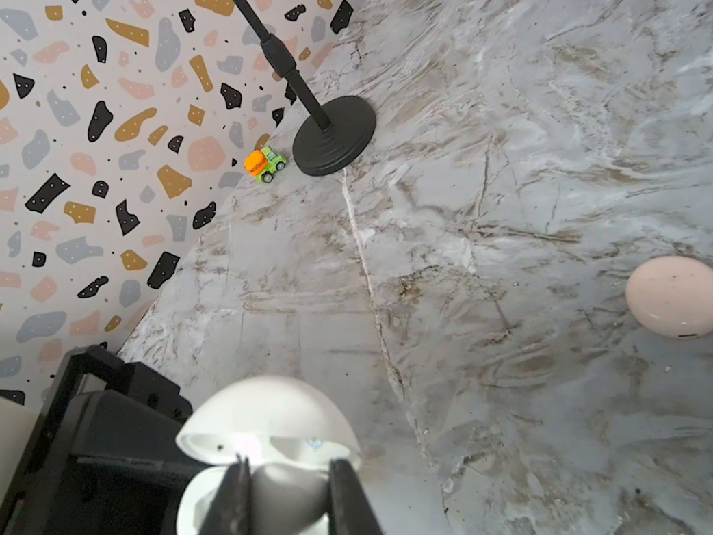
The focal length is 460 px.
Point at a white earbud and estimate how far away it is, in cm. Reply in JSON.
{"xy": [285, 503], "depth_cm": 9.3}
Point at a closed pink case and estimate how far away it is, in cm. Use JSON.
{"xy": [677, 295], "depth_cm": 28.1}
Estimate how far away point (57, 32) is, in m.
0.558
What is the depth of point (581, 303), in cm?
32.6
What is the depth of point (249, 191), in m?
0.639
